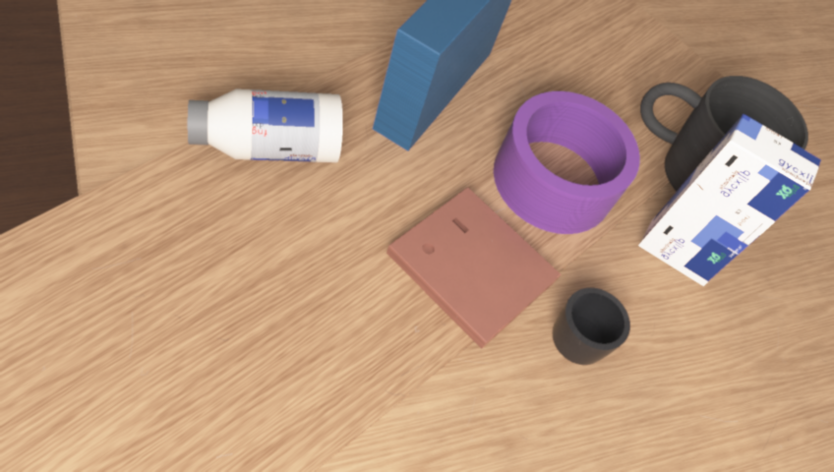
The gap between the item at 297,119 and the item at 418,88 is 3.0 cm.
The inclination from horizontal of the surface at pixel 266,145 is 73°.
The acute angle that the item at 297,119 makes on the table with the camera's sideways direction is 7°.
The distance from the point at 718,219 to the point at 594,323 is 10.9 cm.
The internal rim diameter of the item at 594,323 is 3.7 cm.
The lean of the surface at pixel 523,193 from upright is 0°.
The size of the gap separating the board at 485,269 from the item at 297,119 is 7.0 cm.
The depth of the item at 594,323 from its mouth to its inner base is 3.0 cm.
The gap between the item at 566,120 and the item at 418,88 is 5.4 cm.
